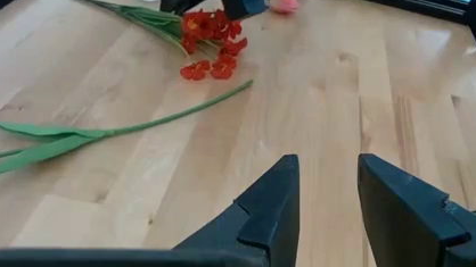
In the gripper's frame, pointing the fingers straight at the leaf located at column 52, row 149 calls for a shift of 0.234 metres to the left and 0.094 metres down.
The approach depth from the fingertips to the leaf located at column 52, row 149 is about 0.212 metres.
